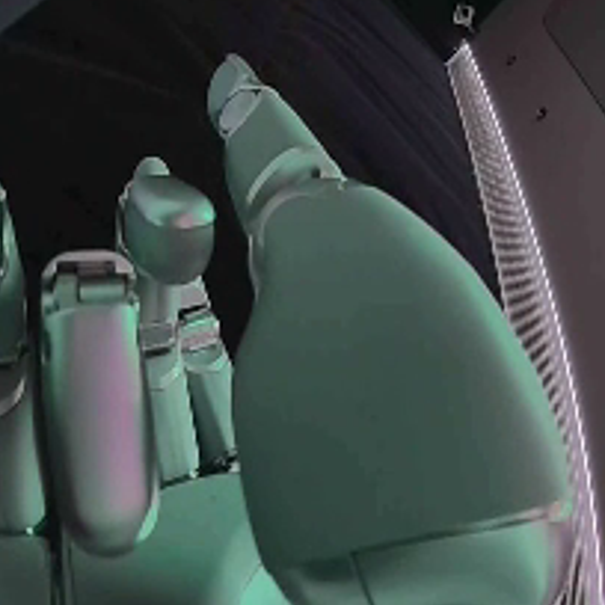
> So which is further, the spot at (x=381, y=57) or the spot at (x=458, y=126)?
[A] the spot at (x=458, y=126) [B] the spot at (x=381, y=57)
A
> Depth estimate for the spot at (x=556, y=244), please.
[A] 0.9 meters [B] 1.6 meters
B
> Is the spot at (x=473, y=45) in excess of 2 meters from the lens?
[A] No [B] Yes
B
> What's the distance from my viewpoint to the spot at (x=324, y=93)?
[A] 1.3 meters [B] 2.9 meters [C] 4.3 meters [D] 1.9 meters
A
> the depth at the spot at (x=553, y=51)?
[A] 1.8 meters [B] 1.1 meters [C] 3.0 meters [D] 5.0 meters
A
> Judging from the image, how far is the spot at (x=381, y=57) from the spot at (x=387, y=19)?
[A] 0.3 meters [B] 0.5 meters
B
